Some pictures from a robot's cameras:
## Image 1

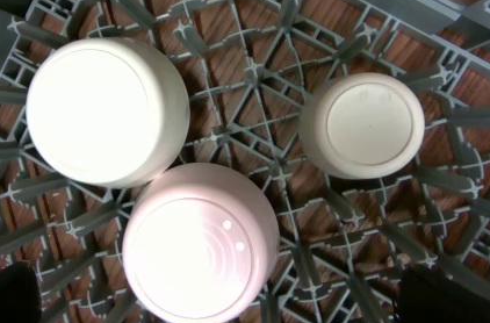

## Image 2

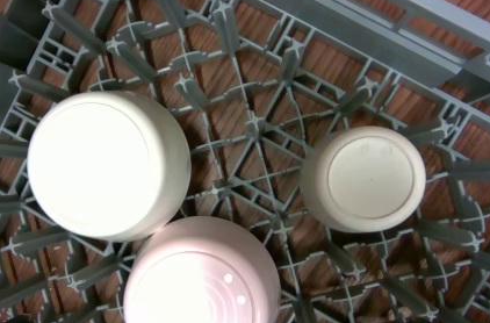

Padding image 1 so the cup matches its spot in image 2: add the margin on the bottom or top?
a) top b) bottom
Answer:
a)
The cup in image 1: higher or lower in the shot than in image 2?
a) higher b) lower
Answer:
a)
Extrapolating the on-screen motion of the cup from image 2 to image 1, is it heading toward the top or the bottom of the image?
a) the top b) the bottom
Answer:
a)
